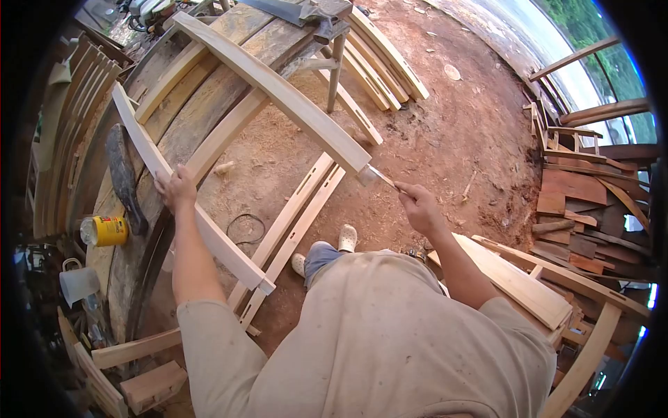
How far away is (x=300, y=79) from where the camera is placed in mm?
1299

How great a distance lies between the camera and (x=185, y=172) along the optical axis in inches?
16.45

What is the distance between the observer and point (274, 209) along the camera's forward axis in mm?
1304

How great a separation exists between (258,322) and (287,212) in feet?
2.56

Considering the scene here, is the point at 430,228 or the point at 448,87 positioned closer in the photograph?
the point at 430,228

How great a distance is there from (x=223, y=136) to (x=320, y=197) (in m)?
0.85

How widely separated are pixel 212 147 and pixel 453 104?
171.8 cm

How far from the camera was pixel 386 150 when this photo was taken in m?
1.37

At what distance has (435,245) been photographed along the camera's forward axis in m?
0.42

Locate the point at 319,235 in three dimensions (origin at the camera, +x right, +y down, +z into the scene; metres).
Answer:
(-0.129, 0.155, 1.335)

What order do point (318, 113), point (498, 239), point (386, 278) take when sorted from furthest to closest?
1. point (498, 239)
2. point (318, 113)
3. point (386, 278)

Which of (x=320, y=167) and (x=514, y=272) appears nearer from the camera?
(x=514, y=272)

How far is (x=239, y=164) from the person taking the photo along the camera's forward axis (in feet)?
4.14

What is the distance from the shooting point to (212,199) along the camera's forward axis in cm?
124.7

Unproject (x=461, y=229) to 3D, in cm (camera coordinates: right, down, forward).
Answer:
(90.7, 13.9, 140.3)

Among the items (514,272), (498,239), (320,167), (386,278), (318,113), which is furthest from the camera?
(498,239)

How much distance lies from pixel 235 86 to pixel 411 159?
47.33 inches

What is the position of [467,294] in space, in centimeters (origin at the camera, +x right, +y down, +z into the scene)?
(28.6, 18.6, 38.8)

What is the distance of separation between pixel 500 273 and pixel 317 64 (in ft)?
4.07

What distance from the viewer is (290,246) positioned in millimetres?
1253

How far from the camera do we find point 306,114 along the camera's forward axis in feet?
1.42

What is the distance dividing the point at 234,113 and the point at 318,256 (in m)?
0.52

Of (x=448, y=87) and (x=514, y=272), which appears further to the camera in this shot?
(x=448, y=87)
